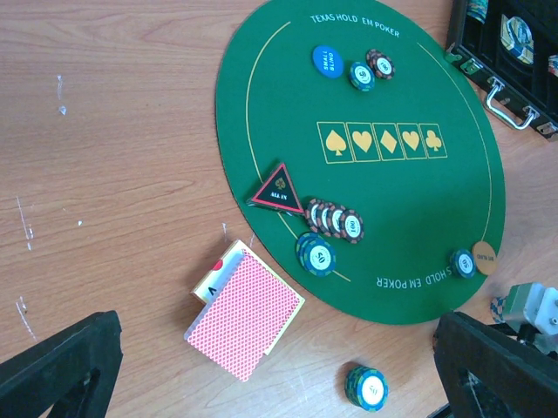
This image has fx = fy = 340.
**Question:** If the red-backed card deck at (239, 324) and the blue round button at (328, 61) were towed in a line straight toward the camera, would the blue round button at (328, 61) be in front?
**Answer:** No.

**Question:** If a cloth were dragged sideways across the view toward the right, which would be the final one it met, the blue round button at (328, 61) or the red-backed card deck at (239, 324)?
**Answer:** The blue round button.

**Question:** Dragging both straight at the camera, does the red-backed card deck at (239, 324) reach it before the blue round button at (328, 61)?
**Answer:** Yes.

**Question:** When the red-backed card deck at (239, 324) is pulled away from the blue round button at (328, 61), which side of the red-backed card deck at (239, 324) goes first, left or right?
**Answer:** Left.

